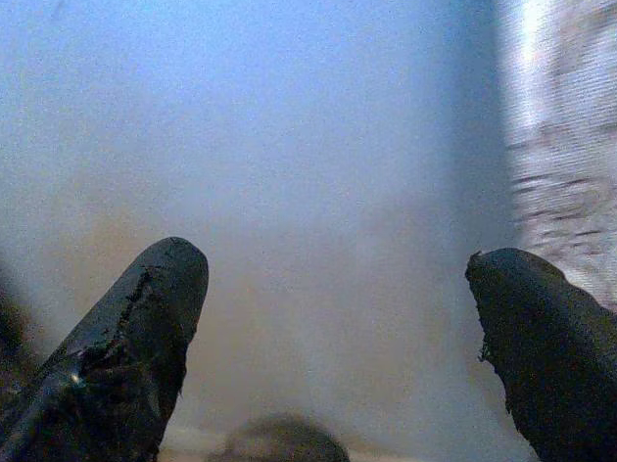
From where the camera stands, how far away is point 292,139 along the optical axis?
1.153 ft

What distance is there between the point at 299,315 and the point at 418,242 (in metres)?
0.190

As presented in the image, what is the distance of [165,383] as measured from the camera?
0.242 feet

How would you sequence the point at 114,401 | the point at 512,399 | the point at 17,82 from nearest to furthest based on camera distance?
the point at 114,401
the point at 512,399
the point at 17,82

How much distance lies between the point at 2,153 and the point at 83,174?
0.298 feet

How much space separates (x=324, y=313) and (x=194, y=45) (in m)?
0.329

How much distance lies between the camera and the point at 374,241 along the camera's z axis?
408 millimetres

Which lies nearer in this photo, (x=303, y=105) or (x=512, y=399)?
(x=512, y=399)

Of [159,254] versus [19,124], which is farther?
[19,124]

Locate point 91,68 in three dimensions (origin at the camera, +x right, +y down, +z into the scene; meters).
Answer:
(-0.188, -0.142, 0.341)

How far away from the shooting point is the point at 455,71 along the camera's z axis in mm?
288

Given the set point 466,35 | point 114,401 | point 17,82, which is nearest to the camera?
point 114,401

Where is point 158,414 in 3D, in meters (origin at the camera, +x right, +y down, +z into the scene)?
(-0.027, 0.033, 0.072)

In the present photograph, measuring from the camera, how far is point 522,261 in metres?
0.088

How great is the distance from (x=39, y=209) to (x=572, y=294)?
0.538m

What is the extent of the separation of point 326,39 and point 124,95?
0.618 ft

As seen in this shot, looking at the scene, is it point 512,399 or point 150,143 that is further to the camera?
point 150,143

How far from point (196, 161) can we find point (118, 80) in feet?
0.309

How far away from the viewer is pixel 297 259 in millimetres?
445

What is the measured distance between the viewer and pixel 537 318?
76 millimetres

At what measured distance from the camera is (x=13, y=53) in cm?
34.5

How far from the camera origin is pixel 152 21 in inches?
12.11

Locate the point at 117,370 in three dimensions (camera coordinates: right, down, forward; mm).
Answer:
(-30, 22, 62)
